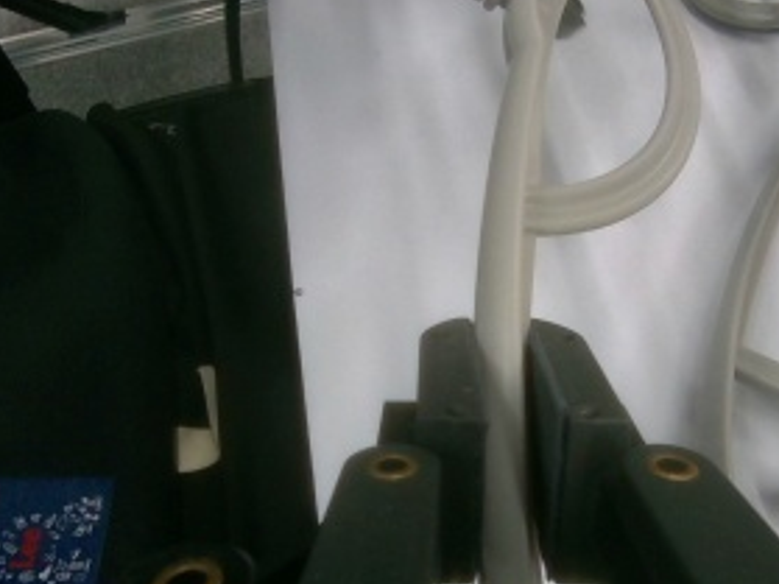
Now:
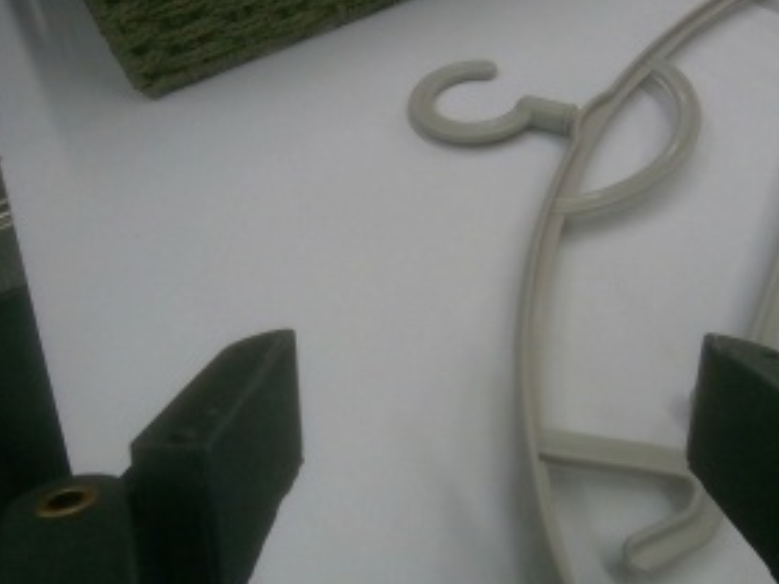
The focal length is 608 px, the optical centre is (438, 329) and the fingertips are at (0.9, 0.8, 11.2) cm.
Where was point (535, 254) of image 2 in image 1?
out of view
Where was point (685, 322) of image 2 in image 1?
out of view
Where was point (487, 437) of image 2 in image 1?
[681, 338]
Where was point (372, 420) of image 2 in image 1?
[570, 290]
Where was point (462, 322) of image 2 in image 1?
[684, 219]
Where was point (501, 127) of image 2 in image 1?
out of view
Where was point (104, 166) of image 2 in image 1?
out of view
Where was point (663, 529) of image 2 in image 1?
out of view
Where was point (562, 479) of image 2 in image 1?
[741, 398]
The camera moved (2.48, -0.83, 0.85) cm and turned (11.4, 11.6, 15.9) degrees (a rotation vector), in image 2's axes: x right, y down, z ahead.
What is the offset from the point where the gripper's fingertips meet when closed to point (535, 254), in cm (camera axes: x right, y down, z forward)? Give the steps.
Same point in image 1: out of view, so can't triangulate
Depth by eye ≈ 23.0 cm
Right of the camera = (x - centre x) × depth / focal length = (535 - 438) × 23.0 / 608 = 3.7 cm
Down from the camera = (y - centre y) × depth / focal length = (254 - 329) × 23.0 / 608 = -2.8 cm
Offset = (right, down, depth) - fingertips = (3.7, -2.8, 23.0) - (0.9, 0.8, 11.2) = (2.8, -3.6, 11.8) cm
Between the fingers? no
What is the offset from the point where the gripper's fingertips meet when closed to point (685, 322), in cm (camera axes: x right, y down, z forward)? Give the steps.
Same point in image 1: out of view, so can't triangulate
Depth by eye ≈ 21.6 cm
Right of the camera = (x - centre x) × depth / focal length = (685 - 438) × 21.6 / 608 = 8.8 cm
Down from the camera = (y - centre y) × depth / focal length = (322 - 329) × 21.6 / 608 = -0.2 cm
Offset = (right, down, depth) - fingertips = (8.8, -0.2, 21.6) - (0.9, 0.8, 11.2) = (7.9, -1.0, 10.4) cm
Between the fingers? no
